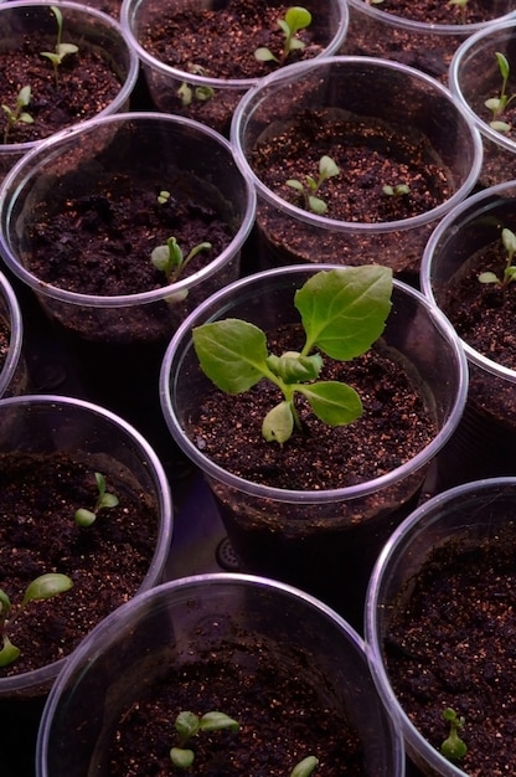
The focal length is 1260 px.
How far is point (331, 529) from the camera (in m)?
0.347
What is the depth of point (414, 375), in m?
0.374
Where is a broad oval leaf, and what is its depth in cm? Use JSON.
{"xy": [345, 309], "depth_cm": 33.5}
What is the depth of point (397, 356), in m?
0.378
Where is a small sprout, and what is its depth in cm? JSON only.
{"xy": [294, 374], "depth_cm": 33.1}
